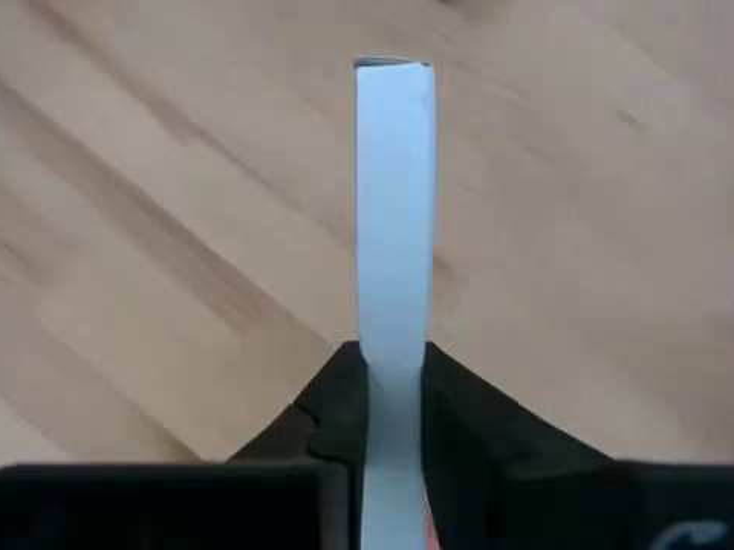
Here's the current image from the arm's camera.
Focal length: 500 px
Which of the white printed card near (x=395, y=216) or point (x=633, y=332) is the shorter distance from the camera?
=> white printed card near (x=395, y=216)
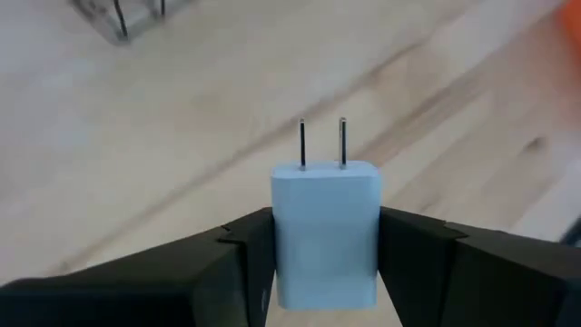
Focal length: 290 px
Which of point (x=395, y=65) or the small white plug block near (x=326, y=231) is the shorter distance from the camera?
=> small white plug block near (x=326, y=231)
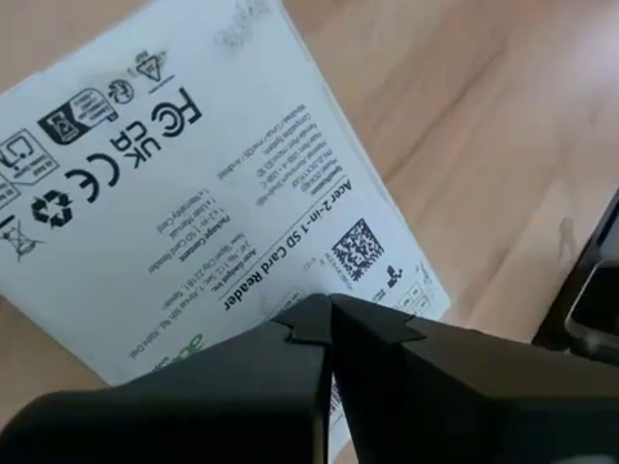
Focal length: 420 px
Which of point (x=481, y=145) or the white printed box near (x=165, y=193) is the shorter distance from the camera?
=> white printed box near (x=165, y=193)
